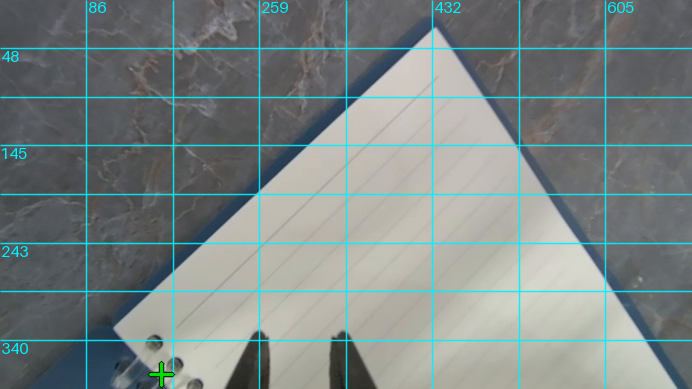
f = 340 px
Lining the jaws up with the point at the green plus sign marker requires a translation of 4.7cm to the left and 2.6cm down.
